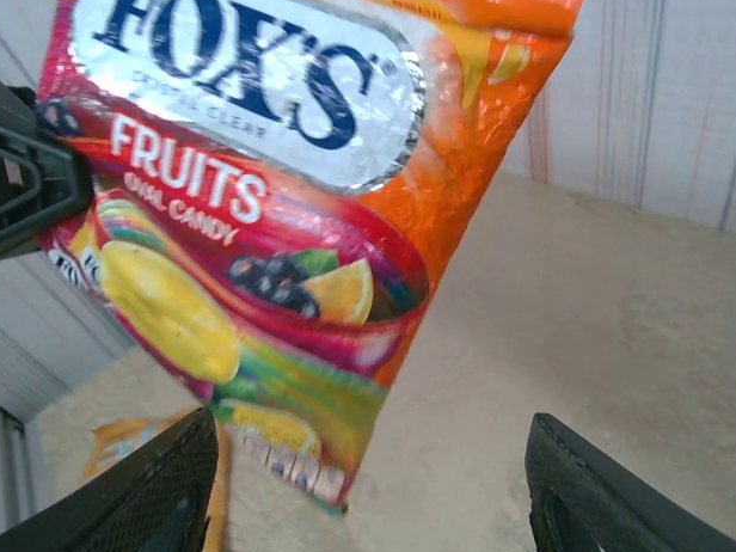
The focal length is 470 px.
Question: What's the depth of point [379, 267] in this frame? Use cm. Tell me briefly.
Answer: From the viewpoint of this photo, point [379, 267] is 10.3 centimetres away.

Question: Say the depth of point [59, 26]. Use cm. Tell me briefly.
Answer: Point [59, 26] appears at a camera distance of 12.1 centimetres.

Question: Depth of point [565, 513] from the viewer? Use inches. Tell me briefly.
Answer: In camera coordinates, point [565, 513] has a depth of 3.2 inches.

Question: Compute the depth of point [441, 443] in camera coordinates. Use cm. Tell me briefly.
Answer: In this image, the depth of point [441, 443] is roughly 41.5 centimetres.

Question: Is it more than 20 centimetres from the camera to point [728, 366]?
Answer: yes

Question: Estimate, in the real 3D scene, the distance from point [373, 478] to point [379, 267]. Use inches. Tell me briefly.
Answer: Measured point to point, point [373, 478] and point [379, 267] are 13.9 inches apart.

